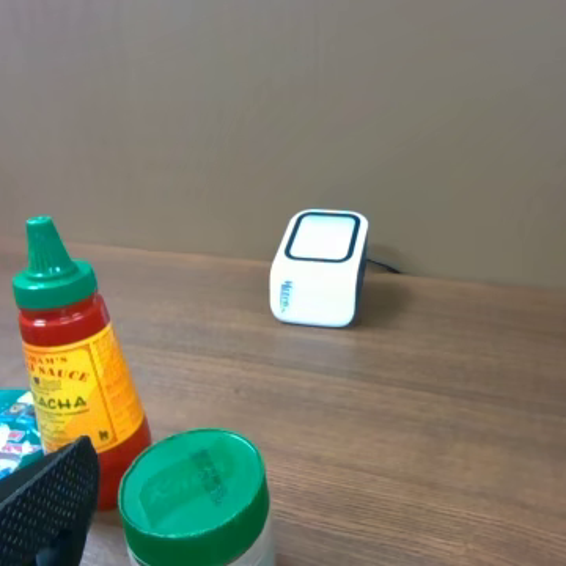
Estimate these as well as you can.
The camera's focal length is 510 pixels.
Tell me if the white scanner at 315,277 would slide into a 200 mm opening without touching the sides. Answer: Yep
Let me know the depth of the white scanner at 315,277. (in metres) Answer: 0.510 m
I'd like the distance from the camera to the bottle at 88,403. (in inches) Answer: 11.2 in
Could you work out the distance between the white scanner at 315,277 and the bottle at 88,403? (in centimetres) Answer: 26.3 cm
